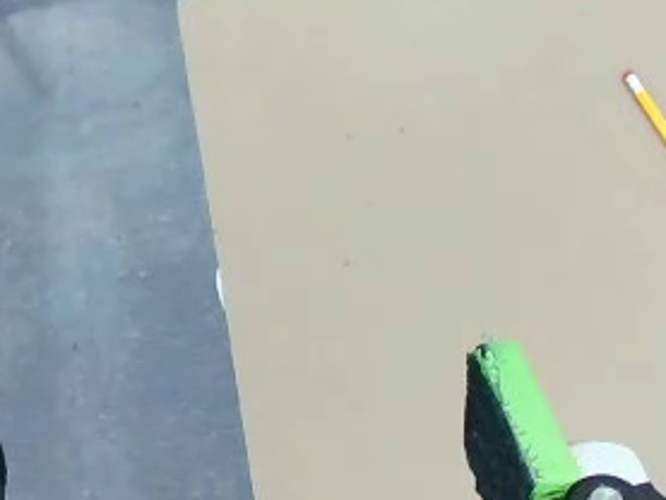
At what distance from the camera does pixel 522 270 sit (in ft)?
1.701

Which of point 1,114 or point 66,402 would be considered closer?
point 66,402

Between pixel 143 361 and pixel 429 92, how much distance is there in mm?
1027

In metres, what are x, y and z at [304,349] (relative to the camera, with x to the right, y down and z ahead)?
(-0.016, 0.059, 0.510)

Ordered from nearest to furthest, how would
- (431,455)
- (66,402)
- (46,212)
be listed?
(431,455), (66,402), (46,212)

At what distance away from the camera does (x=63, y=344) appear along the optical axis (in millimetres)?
1485

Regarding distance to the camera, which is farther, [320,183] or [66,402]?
[66,402]

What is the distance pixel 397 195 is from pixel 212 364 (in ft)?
3.221

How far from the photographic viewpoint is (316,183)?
0.545m

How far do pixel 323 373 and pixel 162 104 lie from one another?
122.9cm

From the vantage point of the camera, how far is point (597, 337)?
1.646 ft

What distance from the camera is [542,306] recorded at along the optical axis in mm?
510

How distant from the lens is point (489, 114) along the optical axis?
55.6cm

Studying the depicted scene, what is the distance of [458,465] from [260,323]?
0.142m

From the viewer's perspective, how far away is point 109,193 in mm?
1578

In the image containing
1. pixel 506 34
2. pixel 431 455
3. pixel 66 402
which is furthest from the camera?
pixel 66 402

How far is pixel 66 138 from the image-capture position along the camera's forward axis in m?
1.623

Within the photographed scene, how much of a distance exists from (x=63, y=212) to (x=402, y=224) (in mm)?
1173

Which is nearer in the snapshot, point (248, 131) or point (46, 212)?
point (248, 131)

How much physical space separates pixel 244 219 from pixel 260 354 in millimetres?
87

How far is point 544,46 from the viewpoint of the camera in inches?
22.44

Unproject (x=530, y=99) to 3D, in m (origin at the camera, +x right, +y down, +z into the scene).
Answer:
(0.131, -0.095, 0.557)

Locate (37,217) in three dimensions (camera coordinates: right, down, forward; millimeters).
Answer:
(-551, -55, 1568)
